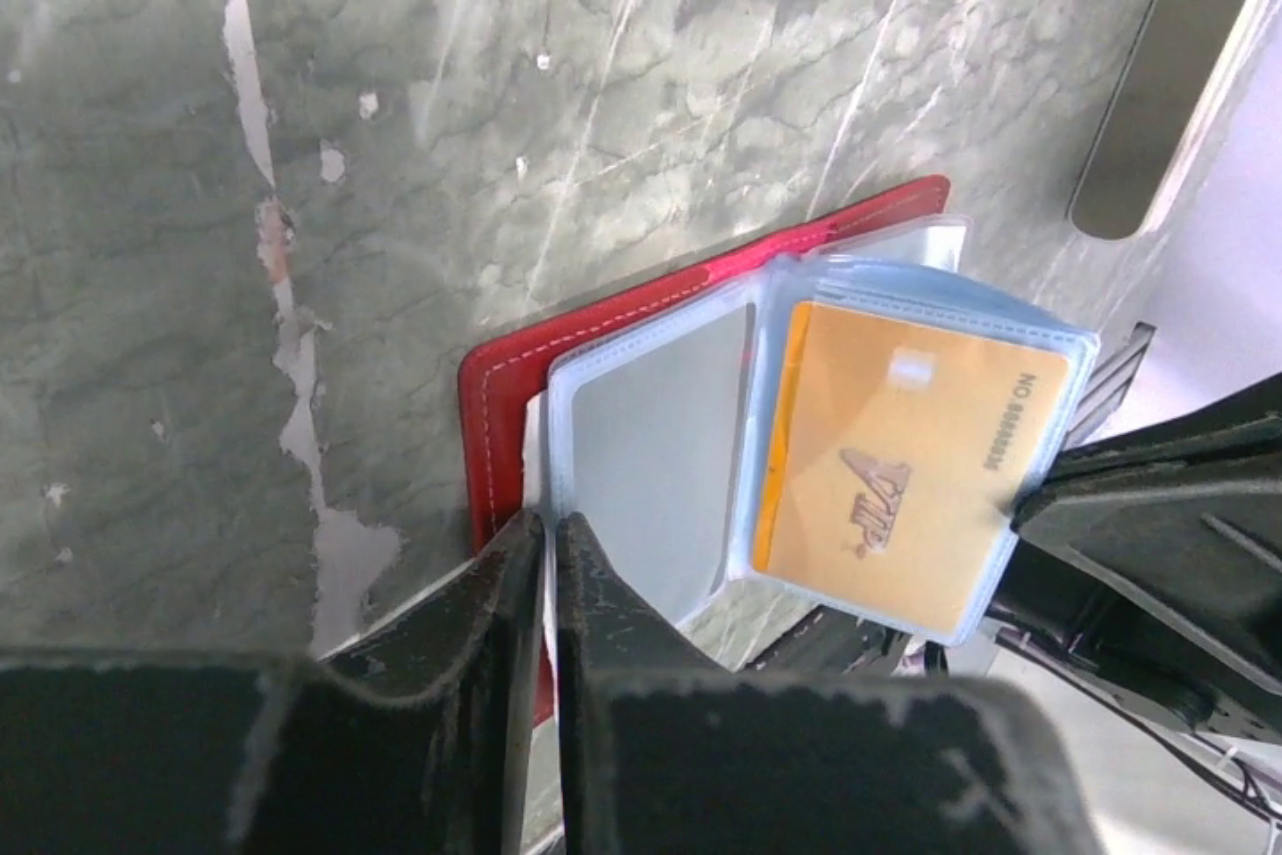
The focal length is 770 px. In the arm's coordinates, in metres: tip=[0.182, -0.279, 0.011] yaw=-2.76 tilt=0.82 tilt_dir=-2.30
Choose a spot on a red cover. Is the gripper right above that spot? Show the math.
Red cover: pixel (506, 366)
Where the gripper would land: (524, 506)
Error right in the image ≈ -0.006 m
Error up in the image ≈ 0.035 m
Image right, in the arm's axes = (cos(yaw), sin(yaw)) = (cos(-2.76), sin(-2.76)) = (-0.928, -0.372)
Image up, in the arm's axes = (-sin(yaw), cos(yaw)) = (0.372, -0.928)
Move = error right × image right + error up × image up = -0.006 × (-0.928, -0.372) + 0.035 × (0.372, -0.928) = (0.019, -0.030) m
Goal = tip + move = (0.182, -0.279) + (0.019, -0.030) = (0.201, -0.309) m
Distance to move = √(0.019² + (-0.030)²) = 0.036 m
Lined up (within 0.02 m)? 0.036 ≥ 0.02, so no
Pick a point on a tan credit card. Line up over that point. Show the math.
Tan credit card: pixel (914, 405)
Where the gripper would land: (524, 506)
Error right in the image ≈ 0.076 m
Error up in the image ≈ 0.012 m
Image right, in the arm's axes = (cos(yaw), sin(yaw)) = (cos(-2.76), sin(-2.76)) = (-0.928, -0.372)
Image up, in the arm's axes = (-sin(yaw), cos(yaw)) = (0.372, -0.928)
Move = error right × image right + error up × image up = 0.076 × (-0.928, -0.372) + 0.012 × (0.372, -0.928) = (-0.066, -0.039) m
Goal = tip + move = (0.182, -0.279) + (-0.066, -0.039) = (0.116, -0.318) m
Distance to move = √((-0.066)² + (-0.039)²) = 0.077 m
Lined up before the move (within 0.02 m)? 0.077 ≥ 0.02, so no
